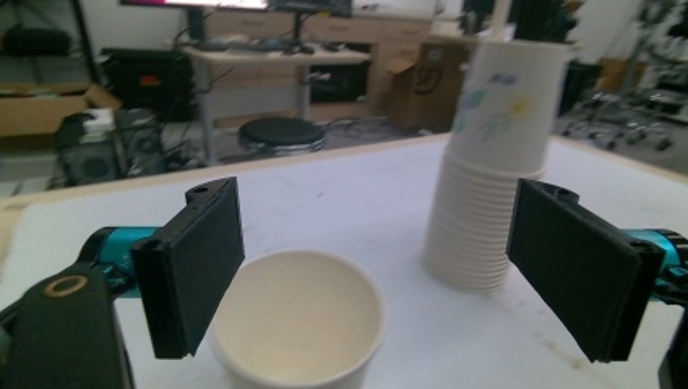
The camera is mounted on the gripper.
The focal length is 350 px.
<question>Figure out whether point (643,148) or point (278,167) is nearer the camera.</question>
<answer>point (278,167)</answer>
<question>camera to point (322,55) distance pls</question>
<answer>about 5.2 ft</answer>
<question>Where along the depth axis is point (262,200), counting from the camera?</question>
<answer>about 1.3 ft</answer>
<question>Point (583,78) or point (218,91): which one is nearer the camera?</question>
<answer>point (218,91)</answer>
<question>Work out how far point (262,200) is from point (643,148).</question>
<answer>about 12.0 ft</answer>
